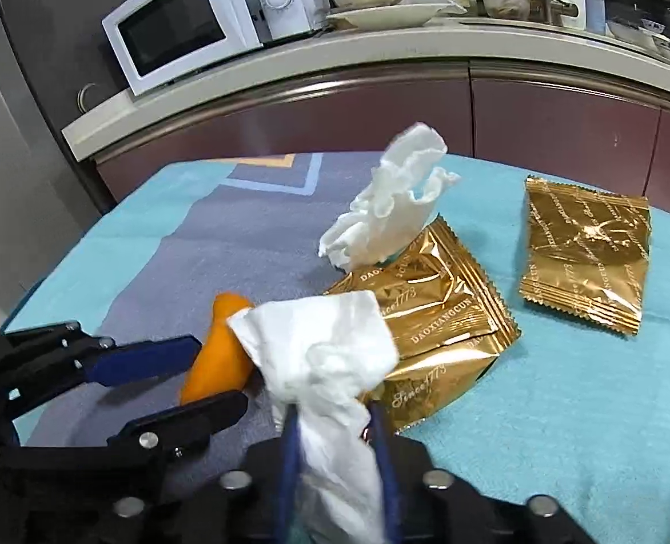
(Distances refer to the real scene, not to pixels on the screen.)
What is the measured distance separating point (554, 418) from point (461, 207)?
135 mm

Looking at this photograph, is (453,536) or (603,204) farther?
(603,204)

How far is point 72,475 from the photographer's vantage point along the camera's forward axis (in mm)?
67

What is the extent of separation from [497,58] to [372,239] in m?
0.427

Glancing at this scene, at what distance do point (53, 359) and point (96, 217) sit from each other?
700mm

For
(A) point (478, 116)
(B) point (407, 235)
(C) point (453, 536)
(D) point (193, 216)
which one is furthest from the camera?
(A) point (478, 116)

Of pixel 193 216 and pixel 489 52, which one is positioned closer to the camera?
pixel 193 216

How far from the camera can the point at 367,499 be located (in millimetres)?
79

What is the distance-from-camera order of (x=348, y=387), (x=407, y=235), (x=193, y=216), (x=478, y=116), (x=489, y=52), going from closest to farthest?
(x=348, y=387), (x=407, y=235), (x=193, y=216), (x=489, y=52), (x=478, y=116)

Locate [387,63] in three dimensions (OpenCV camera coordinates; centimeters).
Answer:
(7.2, -29.6, 42.5)

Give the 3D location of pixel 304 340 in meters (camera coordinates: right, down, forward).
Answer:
(-0.010, 0.022, 0.113)

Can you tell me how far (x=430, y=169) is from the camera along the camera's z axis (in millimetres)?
137

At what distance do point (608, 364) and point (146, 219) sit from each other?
368 millimetres

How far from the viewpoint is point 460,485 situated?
0.067 metres

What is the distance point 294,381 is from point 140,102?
76.2 centimetres

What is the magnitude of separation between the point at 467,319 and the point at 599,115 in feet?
1.655

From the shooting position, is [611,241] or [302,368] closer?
[302,368]

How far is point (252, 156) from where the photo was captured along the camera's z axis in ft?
1.812

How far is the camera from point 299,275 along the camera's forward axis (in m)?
0.191

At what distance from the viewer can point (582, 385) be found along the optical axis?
11.0 cm

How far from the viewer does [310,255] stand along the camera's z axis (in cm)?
20.1

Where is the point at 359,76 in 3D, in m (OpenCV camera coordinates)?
(0.034, -0.279, 0.441)

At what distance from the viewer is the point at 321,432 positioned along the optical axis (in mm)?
94
